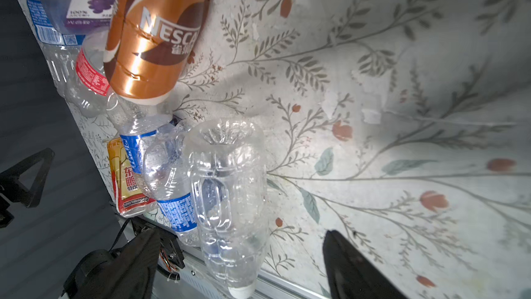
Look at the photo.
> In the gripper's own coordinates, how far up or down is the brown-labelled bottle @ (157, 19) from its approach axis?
The gripper should go 8.4 cm up.
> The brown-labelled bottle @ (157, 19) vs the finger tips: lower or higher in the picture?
The brown-labelled bottle @ (157, 19) is higher in the picture.
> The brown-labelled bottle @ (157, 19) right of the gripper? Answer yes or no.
No
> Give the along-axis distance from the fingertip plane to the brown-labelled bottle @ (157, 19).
That'd be 8.5 cm.
